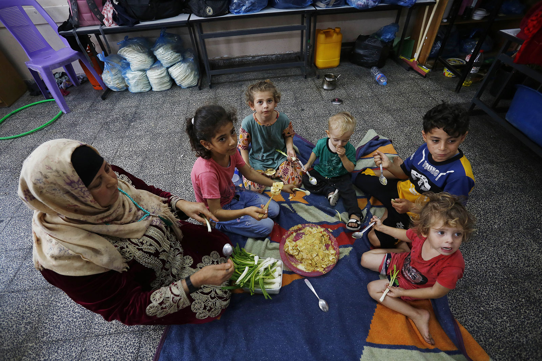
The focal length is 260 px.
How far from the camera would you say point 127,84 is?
14.1ft

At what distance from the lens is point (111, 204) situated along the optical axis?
127 cm

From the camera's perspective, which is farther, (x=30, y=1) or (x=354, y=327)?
(x=30, y=1)

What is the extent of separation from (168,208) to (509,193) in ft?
9.88

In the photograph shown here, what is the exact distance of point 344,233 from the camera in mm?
2195

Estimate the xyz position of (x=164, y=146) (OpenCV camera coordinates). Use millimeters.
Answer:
(-1334, -430, 3291)

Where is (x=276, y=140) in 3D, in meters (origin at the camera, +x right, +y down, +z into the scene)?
(0.05, -0.39, 2.51)

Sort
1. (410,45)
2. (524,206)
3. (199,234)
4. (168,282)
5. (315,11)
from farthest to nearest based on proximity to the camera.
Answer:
(410,45), (315,11), (524,206), (199,234), (168,282)

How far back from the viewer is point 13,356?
1689 millimetres

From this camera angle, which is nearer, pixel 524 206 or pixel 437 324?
pixel 437 324

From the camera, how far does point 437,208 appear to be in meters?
1.44

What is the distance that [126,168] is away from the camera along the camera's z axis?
3.00 metres

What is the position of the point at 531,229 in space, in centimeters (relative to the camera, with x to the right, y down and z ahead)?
(217, 41, 218)

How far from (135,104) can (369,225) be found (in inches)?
152

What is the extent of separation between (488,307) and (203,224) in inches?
84.2

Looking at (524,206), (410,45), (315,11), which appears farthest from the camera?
(410,45)

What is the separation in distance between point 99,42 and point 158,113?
1.71 metres

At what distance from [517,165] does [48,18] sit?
20.7 feet

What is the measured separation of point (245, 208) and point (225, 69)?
10.6 ft

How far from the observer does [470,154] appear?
9.53ft

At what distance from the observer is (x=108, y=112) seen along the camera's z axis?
3.96m

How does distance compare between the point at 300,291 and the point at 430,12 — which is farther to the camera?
the point at 430,12

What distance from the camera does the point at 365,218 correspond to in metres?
2.31
